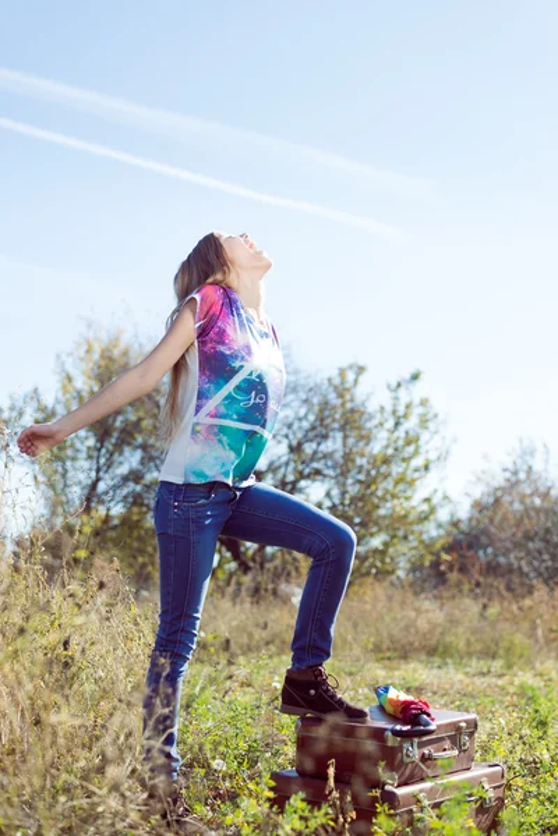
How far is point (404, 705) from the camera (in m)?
3.846
